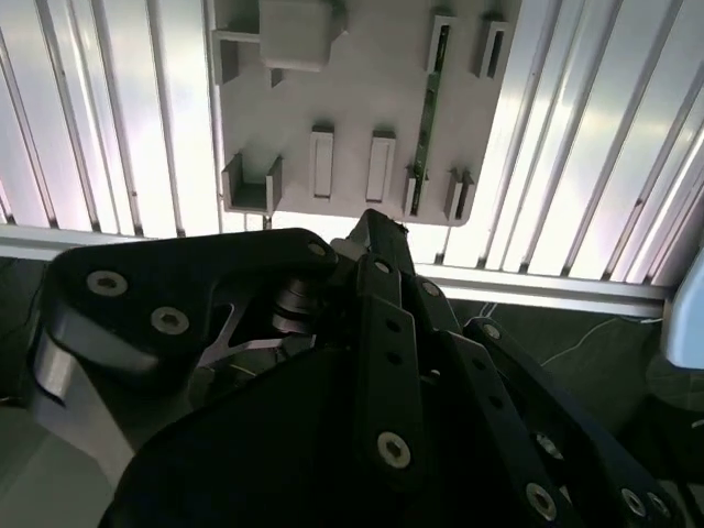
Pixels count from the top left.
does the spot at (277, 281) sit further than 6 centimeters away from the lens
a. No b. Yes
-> b. Yes
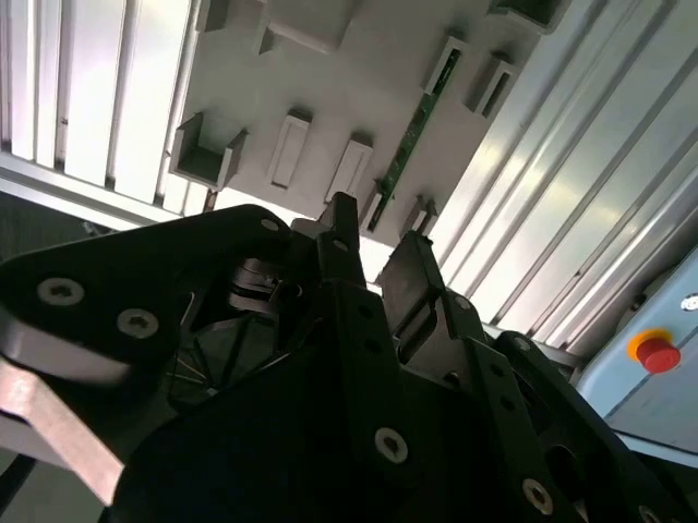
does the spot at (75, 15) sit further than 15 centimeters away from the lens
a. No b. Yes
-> b. Yes
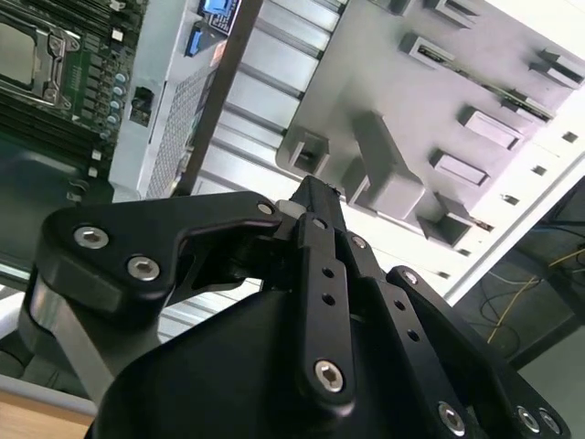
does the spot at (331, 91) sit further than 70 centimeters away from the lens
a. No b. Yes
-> a. No
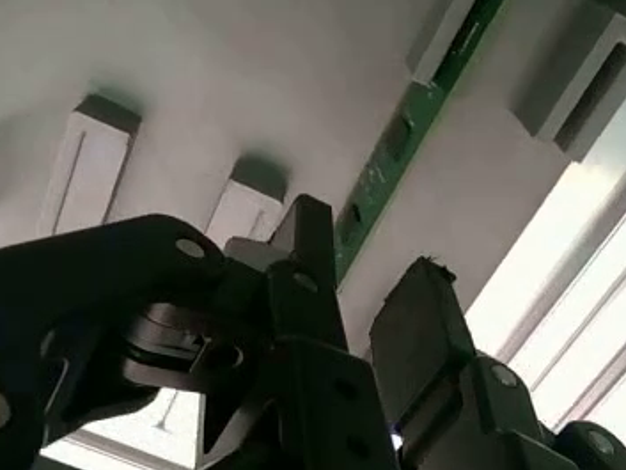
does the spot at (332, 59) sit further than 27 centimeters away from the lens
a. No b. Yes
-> a. No
